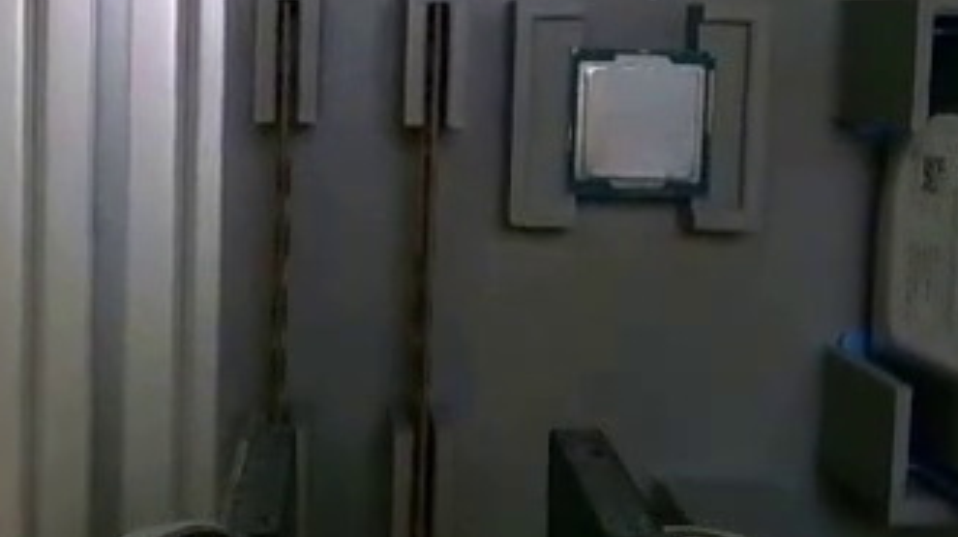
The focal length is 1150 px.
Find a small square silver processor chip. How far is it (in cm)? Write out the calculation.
Position in the image: (640, 105)
Opposite edges: (641, 53), (641, 195)
Size in pixels = 195 - 53 = 142 px
Actual size ≈ 3.6 cm
Distance from the camera = focal length * actual size / size in pixels = 1150 * 3.6 / 142 = 29.2 cm
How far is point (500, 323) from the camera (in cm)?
29.9
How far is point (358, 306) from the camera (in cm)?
29.9
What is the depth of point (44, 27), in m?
0.299
